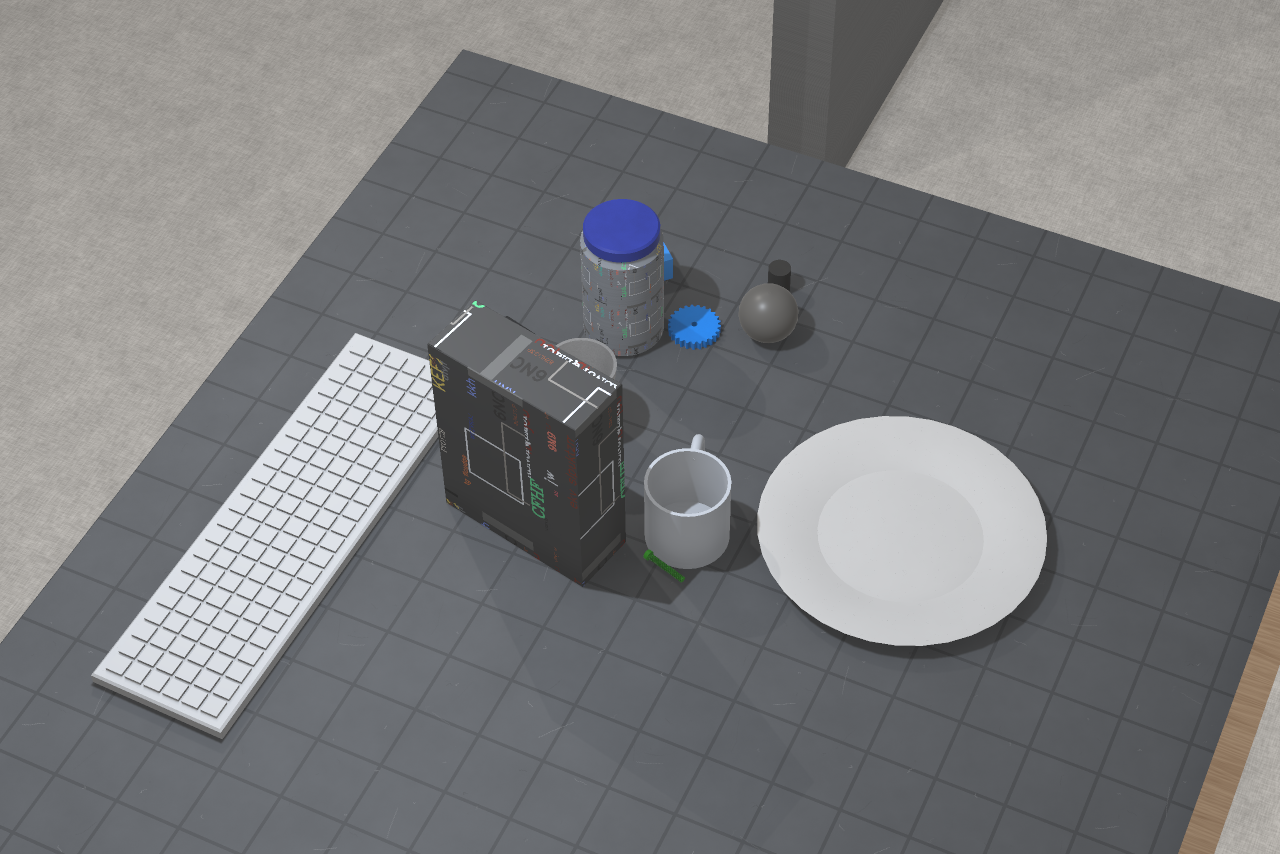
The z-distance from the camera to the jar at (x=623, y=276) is 2.09 m.
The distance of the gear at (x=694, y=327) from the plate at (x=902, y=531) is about 0.30 m.
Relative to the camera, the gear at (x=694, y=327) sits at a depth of 2.19 m.
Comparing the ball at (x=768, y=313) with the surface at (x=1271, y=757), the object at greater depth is the surface at (x=1271, y=757).
